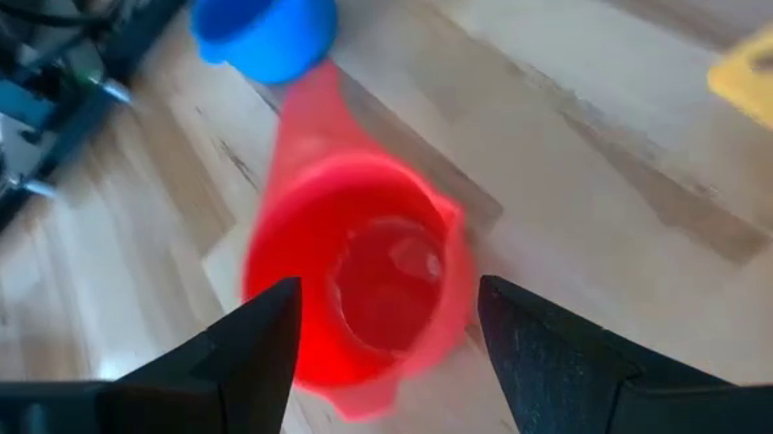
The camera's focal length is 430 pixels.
If you swept your gaze across the photo from one side edge to the other, which edge, left or right, should you start from to reach the blue cup located at (x=263, y=22) as late as possible? Answer: Right.
If fog creeps into the image from the bottom edge, which of the blue cup located at (x=263, y=22) or the red cup located at (x=361, y=285) is swallowed first? Answer: The red cup.
